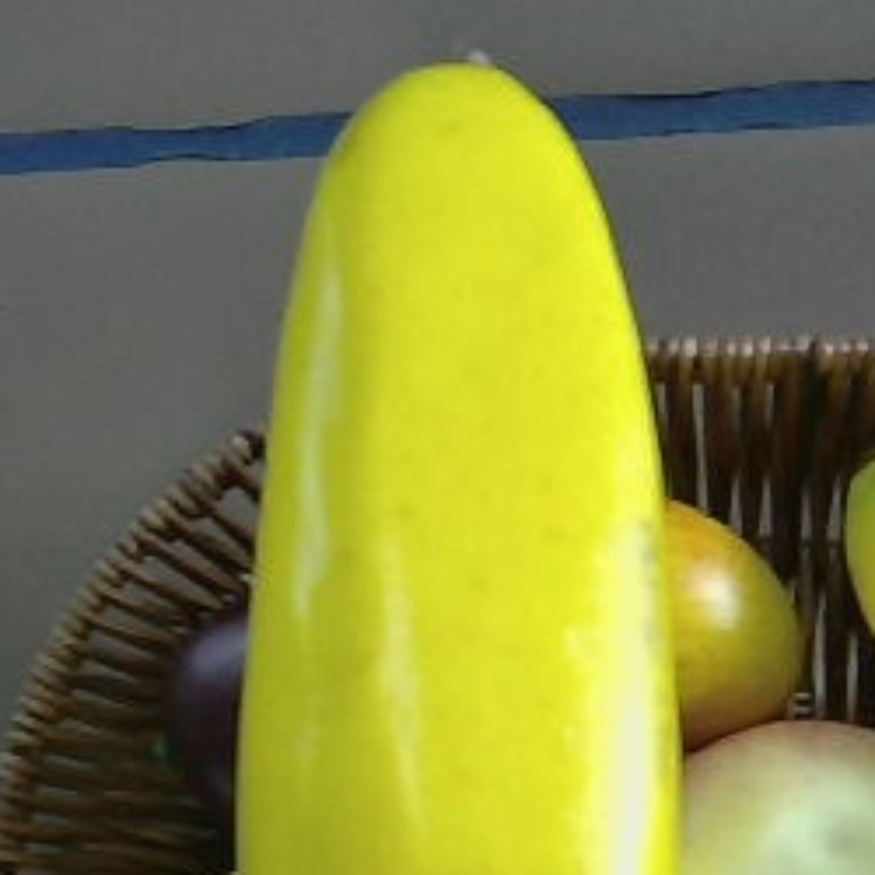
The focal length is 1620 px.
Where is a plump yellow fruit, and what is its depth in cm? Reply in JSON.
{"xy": [736, 631], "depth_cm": 29.2}
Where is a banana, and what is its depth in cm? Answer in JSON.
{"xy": [456, 827], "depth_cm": 12.1}
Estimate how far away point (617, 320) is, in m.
0.149
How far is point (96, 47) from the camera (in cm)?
39.3
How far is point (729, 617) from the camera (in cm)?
29.2
